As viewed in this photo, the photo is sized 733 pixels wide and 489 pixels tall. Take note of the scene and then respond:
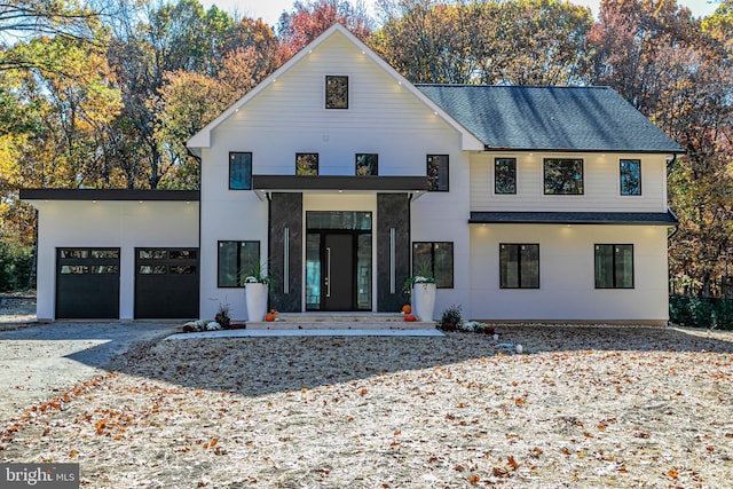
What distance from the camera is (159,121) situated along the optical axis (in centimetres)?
3422

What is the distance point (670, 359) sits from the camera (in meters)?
11.8

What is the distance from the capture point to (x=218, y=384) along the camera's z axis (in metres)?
9.80

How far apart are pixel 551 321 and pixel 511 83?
1624cm

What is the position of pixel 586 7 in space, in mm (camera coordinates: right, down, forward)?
(12207, -13127, 36844)

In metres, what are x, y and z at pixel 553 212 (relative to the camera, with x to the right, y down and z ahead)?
(5.61, -0.96, 19.92)

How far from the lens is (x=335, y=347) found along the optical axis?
13.1 metres

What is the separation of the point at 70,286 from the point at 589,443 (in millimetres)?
17481

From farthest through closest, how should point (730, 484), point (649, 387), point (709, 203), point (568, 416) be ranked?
point (709, 203)
point (649, 387)
point (568, 416)
point (730, 484)

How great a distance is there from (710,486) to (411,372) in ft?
18.2

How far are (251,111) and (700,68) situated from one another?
69.5 feet

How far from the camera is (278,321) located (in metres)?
16.6

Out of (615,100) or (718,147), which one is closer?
(615,100)

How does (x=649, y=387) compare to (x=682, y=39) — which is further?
(x=682, y=39)

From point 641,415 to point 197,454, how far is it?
481 centimetres

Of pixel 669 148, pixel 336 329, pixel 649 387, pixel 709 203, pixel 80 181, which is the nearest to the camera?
pixel 649 387

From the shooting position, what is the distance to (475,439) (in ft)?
21.6

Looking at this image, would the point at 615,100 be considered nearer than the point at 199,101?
Yes

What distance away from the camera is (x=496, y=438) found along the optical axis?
6.62 metres

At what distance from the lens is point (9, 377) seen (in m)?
10.1

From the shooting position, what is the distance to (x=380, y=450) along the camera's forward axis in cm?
627

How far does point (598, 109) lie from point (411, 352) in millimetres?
13578

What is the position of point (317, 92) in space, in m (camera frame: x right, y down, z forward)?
(-1.38, -4.32, 18.88)
